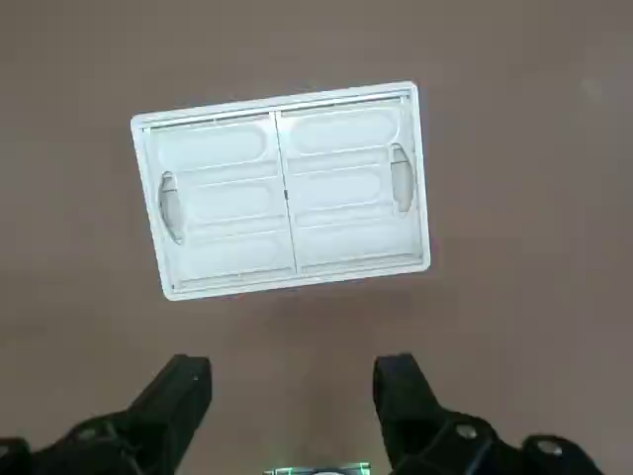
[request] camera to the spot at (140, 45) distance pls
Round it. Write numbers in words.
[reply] fifty-seven centimetres
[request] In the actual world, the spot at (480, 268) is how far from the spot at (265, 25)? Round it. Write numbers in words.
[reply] fifty-one centimetres
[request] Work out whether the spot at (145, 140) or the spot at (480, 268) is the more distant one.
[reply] the spot at (480, 268)
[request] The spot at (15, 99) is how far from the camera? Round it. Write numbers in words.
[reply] fifty-eight centimetres
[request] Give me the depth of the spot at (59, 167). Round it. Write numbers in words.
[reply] sixty centimetres
